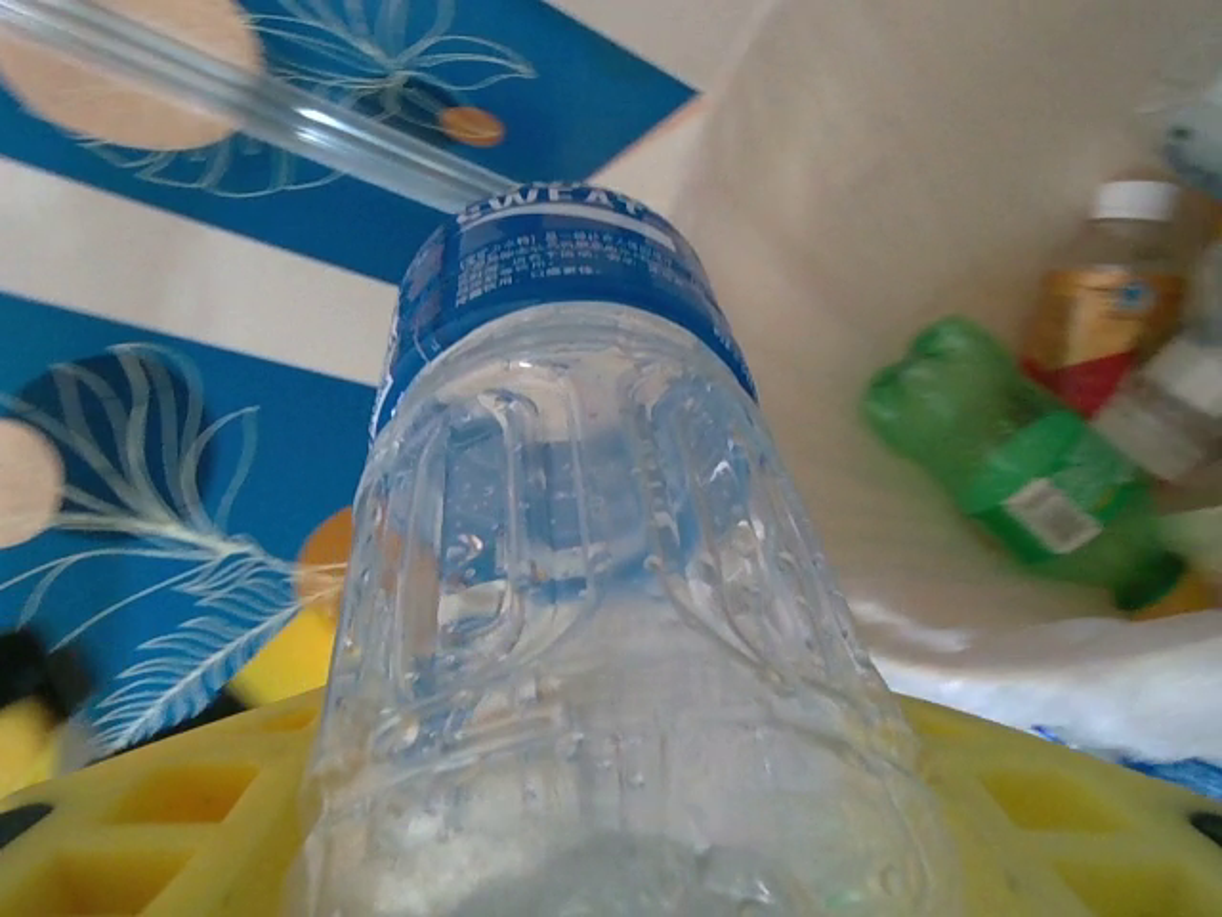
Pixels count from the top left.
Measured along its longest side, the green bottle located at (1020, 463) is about 15 cm.
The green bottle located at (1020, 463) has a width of 6 cm.
